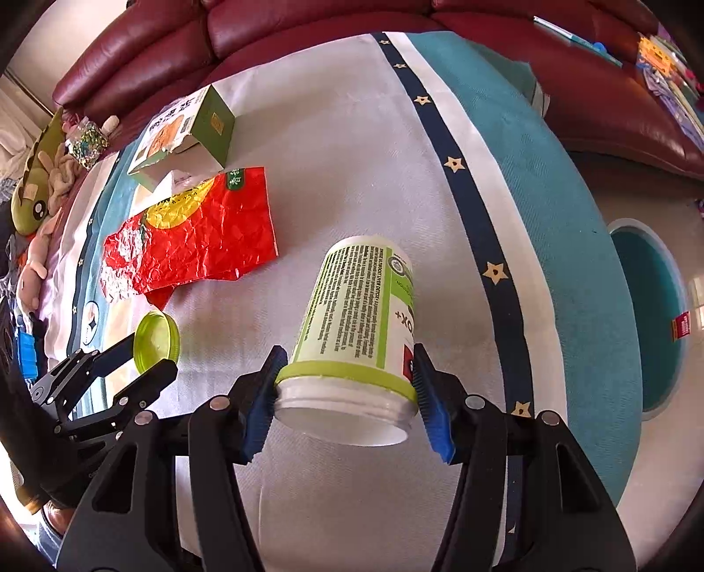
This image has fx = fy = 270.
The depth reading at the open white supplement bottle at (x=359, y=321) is 3.9 inches.
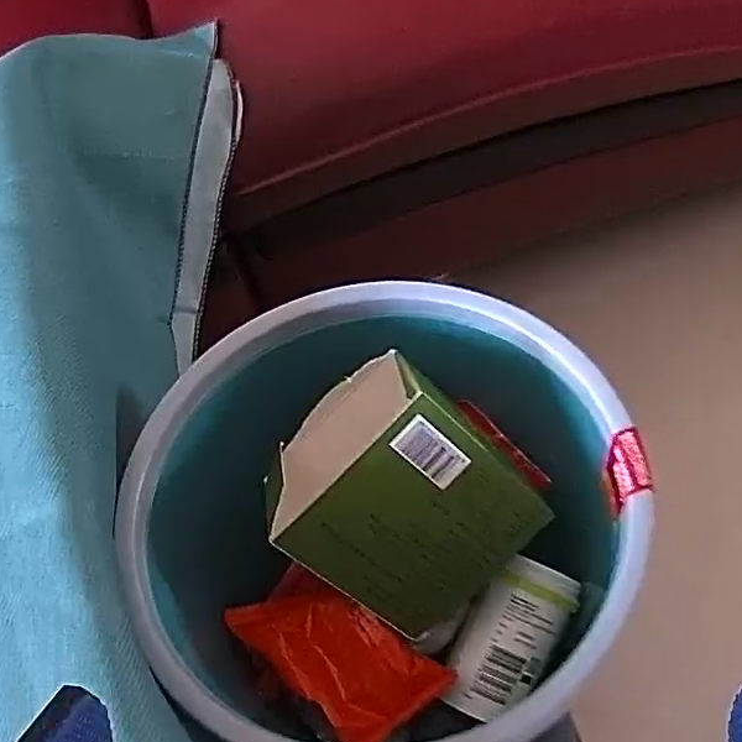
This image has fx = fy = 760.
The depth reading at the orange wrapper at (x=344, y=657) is 14.7 inches.
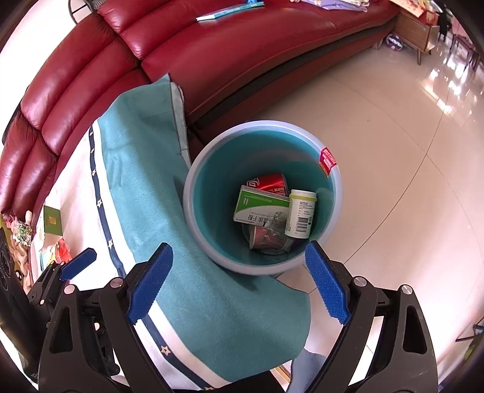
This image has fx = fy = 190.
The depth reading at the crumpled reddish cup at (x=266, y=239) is 14.9 inches.
